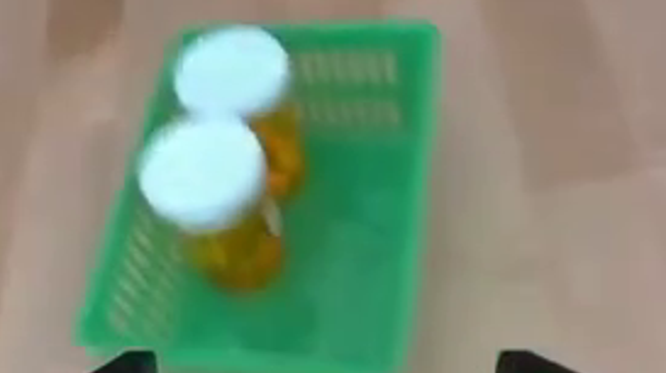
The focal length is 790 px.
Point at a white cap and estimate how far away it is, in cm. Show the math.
Location: (201, 164)
Edge pixels: (140, 175), (264, 175)
Size in the image = 264 − 140 = 124 px
Physical size ≈ 4.7 cm
Depth = focal length × physical size / size in the image = 790 × 4.7 / 124 = 29.9 cm
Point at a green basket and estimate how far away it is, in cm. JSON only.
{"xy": [308, 335], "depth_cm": 31.4}
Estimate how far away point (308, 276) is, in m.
0.329
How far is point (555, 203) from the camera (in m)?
0.321
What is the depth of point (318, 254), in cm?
33.4
